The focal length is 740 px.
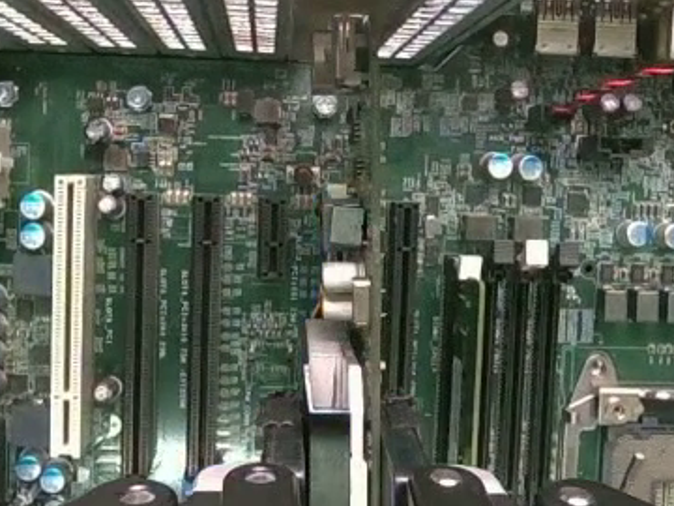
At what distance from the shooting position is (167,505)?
0.329 ft

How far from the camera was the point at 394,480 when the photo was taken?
0.391 feet

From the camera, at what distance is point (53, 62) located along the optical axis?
223mm

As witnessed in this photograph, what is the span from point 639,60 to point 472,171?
0.202 ft

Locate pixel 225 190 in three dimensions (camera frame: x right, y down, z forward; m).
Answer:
(-0.035, -0.020, 0.232)

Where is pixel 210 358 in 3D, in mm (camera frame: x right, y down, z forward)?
(-41, 33, 236)

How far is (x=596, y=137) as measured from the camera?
23.5 centimetres

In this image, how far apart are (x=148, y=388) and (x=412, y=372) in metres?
0.085

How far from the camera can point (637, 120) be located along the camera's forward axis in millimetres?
242

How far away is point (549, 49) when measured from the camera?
0.220 metres

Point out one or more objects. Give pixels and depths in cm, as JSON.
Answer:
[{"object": "gpu", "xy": [332, 439], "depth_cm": 13.8}]

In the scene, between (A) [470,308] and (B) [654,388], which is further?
(B) [654,388]

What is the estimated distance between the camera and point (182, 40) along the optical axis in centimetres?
19.7

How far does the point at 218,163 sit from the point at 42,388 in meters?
0.091

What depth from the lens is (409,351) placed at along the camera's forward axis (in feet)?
0.792

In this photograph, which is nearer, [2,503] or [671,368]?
[2,503]

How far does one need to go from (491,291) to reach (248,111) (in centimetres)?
9.5
